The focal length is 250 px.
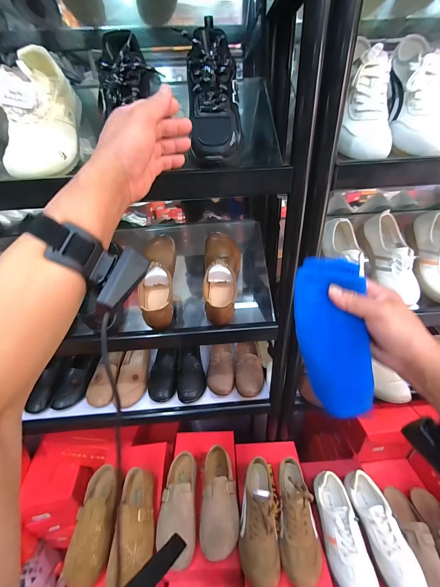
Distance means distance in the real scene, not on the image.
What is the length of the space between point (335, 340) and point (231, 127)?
0.356 metres

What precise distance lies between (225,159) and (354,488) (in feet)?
2.585

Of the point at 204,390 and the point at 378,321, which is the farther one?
the point at 204,390

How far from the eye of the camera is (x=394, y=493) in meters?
0.672

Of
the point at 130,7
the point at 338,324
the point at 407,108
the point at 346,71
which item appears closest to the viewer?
the point at 338,324

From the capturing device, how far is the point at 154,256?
62.5cm

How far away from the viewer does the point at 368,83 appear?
399 millimetres

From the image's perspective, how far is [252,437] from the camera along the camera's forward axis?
1.155 m

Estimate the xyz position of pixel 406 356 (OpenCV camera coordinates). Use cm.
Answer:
(19.3, 6.6, 25.7)

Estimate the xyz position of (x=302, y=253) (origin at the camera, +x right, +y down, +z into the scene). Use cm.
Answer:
(15.4, -7.6, 46.4)

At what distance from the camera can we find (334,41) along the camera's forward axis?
1.046 ft

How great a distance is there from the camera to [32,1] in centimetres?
57.8

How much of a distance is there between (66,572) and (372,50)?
3.703ft

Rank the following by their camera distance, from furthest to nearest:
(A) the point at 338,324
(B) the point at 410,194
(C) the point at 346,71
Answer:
(B) the point at 410,194 → (C) the point at 346,71 → (A) the point at 338,324

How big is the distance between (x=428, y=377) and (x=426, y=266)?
1.535ft

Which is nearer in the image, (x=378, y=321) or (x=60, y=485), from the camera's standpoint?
(x=378, y=321)

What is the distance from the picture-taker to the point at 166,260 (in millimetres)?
614

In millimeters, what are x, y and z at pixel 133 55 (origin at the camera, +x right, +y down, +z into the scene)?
(-128, -355, 370)

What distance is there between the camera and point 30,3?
0.578 meters

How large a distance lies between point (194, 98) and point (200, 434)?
0.873 meters

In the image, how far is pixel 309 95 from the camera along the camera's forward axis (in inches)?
13.56

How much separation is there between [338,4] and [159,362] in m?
0.812

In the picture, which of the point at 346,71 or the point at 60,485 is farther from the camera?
the point at 60,485
